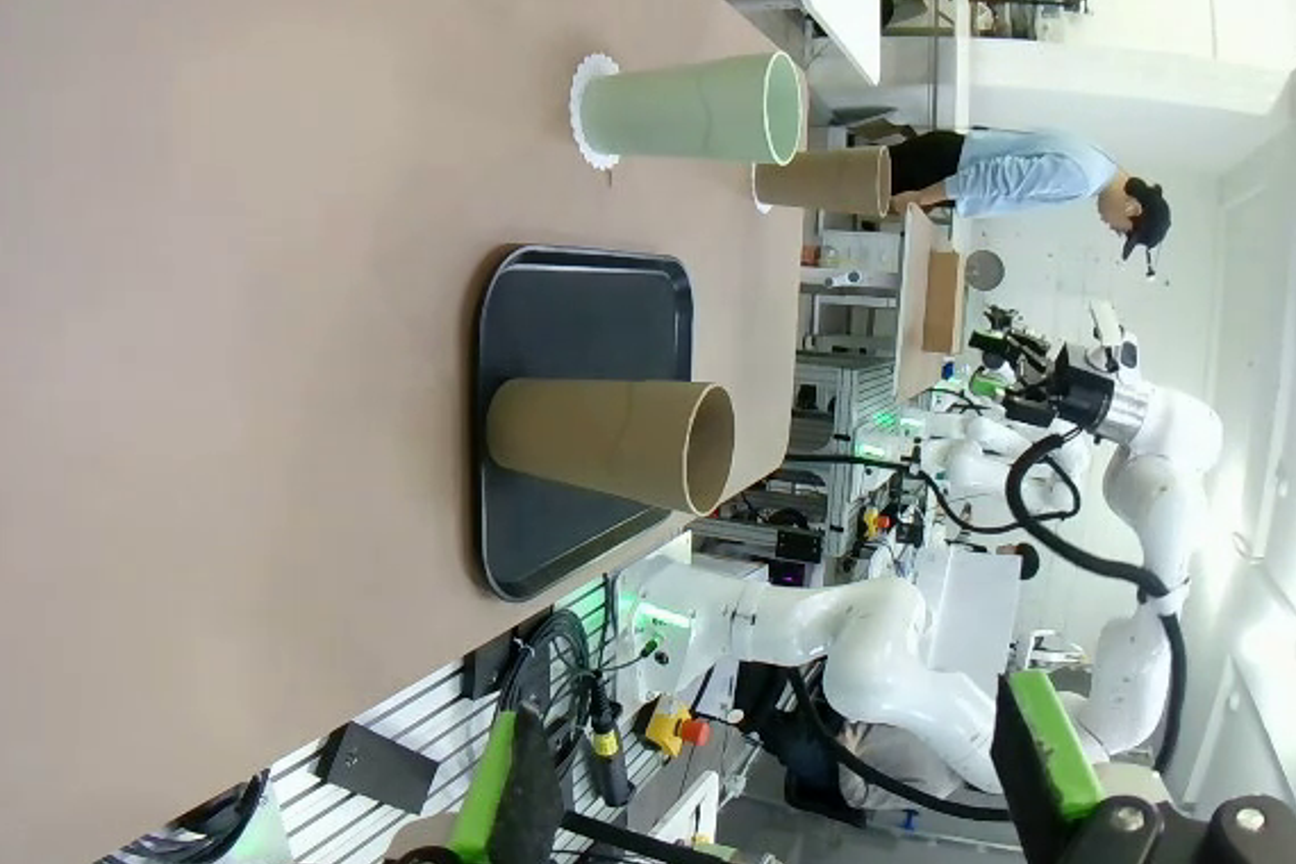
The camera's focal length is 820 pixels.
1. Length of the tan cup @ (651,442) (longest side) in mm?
168 mm
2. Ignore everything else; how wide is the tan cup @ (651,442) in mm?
72 mm
